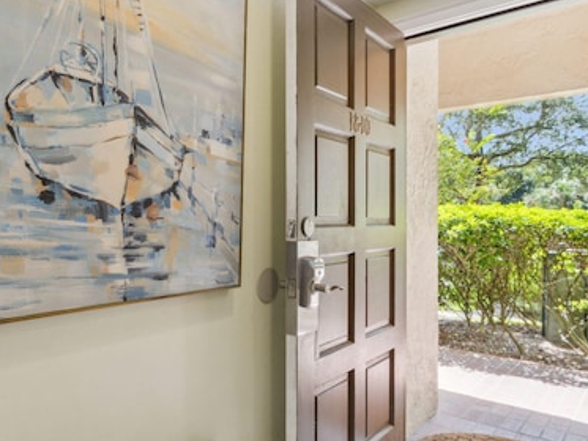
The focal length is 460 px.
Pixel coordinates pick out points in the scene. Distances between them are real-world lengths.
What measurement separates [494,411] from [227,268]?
2.54 meters

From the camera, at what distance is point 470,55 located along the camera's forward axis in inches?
189

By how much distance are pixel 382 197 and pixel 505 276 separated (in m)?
3.37

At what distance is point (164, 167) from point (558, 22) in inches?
173

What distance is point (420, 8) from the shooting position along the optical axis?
2.32m

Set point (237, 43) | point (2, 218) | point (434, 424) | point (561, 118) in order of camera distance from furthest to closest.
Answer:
1. point (561, 118)
2. point (434, 424)
3. point (237, 43)
4. point (2, 218)

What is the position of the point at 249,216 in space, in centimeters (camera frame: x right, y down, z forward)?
(-16, -1, 164)

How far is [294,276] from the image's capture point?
1.56 metres

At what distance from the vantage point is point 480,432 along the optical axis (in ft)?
9.43

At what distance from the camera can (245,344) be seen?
1.64m

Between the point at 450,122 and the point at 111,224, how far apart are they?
264 inches

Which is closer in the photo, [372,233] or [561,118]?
[372,233]

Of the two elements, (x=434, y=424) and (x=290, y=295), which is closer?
(x=290, y=295)

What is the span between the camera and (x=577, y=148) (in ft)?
20.3

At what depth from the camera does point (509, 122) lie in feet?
22.2

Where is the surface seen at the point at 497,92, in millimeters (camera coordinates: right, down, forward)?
(1865, -1197, 4608)

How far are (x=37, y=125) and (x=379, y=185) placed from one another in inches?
59.3

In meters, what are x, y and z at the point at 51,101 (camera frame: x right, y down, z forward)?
(-0.56, -0.27, 1.01)

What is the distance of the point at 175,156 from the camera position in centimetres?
132

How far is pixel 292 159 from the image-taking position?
158 centimetres

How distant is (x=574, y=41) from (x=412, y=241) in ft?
9.30

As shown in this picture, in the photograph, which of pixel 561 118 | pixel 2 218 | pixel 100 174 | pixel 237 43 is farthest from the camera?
pixel 561 118
